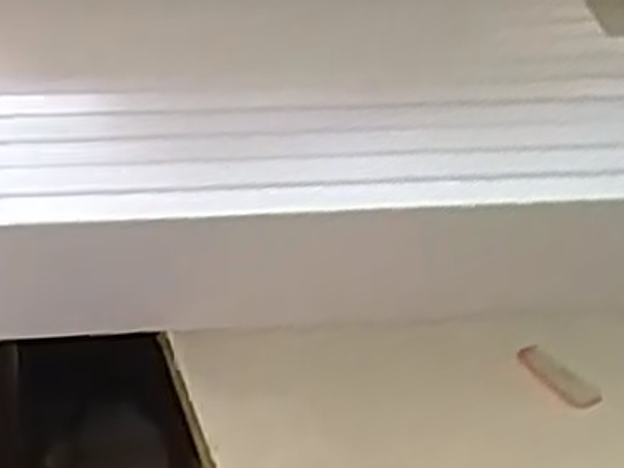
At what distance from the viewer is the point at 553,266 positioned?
43.8cm

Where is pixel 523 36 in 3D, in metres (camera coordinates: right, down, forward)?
(0.101, -0.095, 0.579)

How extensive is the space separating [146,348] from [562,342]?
454mm

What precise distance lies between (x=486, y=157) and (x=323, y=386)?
105mm

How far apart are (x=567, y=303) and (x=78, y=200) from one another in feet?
0.599

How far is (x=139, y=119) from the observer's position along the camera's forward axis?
461 millimetres

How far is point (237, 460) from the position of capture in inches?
15.65

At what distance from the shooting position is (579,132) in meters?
0.463

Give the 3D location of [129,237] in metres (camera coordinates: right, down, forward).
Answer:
(-0.064, 0.001, 0.419)

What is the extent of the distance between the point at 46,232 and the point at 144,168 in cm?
4.5

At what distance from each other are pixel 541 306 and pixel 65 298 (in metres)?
0.175

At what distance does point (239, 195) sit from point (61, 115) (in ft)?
0.272

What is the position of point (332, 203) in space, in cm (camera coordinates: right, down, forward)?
(0.7, -1.1, 42.4)

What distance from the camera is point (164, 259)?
0.423m

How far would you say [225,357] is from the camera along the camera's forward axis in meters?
0.443

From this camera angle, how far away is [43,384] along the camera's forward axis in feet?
2.825

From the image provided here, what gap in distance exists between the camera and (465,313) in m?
0.447

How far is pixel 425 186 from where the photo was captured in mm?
433
